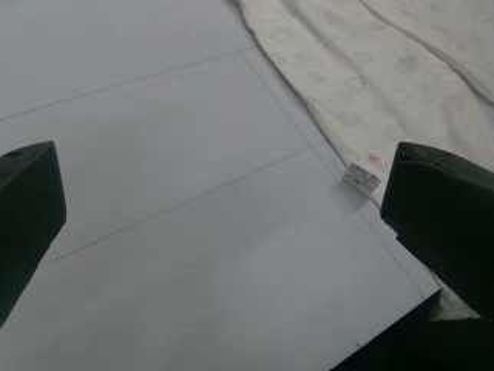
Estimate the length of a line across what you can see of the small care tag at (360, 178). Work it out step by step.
Actual size: about 1.9 cm
Edges: (347, 168), (374, 188)
Apparent size = sqrt((374 - 347)^2 + (188 - 168)^2) = 34 px
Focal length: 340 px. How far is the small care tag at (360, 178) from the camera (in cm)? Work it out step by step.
Distance = focal length * actual size / apparent size = 340 * 1.9 / 34 = 19.0 cm
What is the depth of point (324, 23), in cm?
27.1
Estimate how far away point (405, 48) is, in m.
0.267
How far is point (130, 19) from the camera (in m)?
0.249
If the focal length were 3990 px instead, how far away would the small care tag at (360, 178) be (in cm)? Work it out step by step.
Distance = focal length * actual size / apparent size = 3990 * 1.9 / 34 = 223.0 cm
